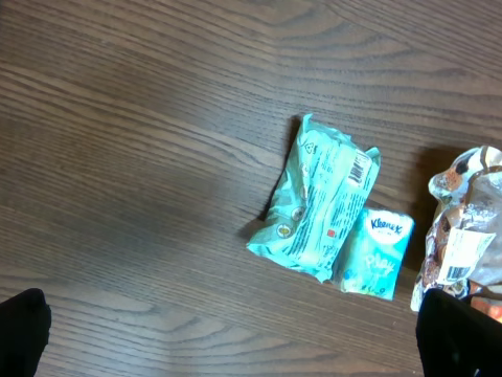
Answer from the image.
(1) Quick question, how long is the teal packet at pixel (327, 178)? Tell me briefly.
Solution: Best guess, 11.9cm.
